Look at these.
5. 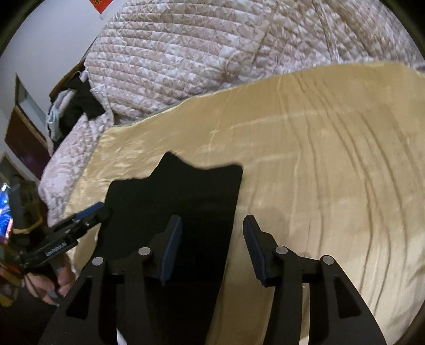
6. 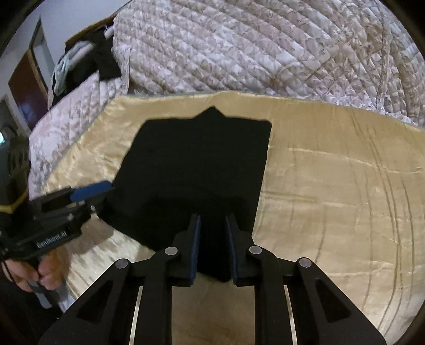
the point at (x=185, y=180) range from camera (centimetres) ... 15.9
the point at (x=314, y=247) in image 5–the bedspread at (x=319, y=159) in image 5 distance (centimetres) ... 8.7
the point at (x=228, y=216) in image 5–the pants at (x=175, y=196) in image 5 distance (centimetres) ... 6.7
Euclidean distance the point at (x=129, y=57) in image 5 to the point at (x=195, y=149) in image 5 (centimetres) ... 45.3
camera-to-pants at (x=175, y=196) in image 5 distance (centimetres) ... 17.8
